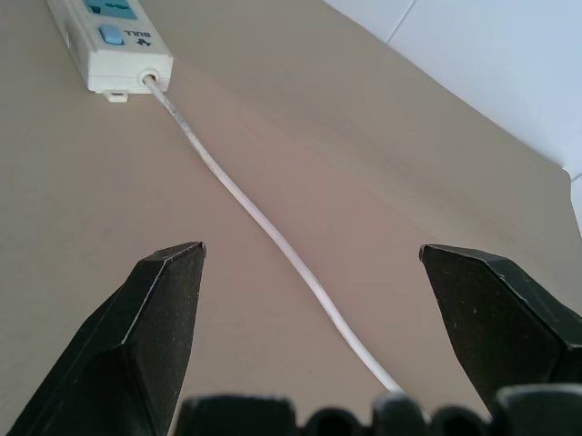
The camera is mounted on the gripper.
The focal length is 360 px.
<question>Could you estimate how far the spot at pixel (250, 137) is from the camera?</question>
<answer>33.7 centimeters.</answer>
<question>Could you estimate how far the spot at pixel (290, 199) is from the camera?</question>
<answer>31.3 centimeters.</answer>
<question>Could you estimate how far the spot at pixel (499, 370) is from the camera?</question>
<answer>7.0 centimeters.</answer>
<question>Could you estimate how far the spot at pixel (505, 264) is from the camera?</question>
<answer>7.4 centimeters.</answer>
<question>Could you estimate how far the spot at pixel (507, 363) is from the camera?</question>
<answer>6.7 centimeters.</answer>
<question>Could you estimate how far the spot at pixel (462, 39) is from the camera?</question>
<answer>53.6 centimeters.</answer>
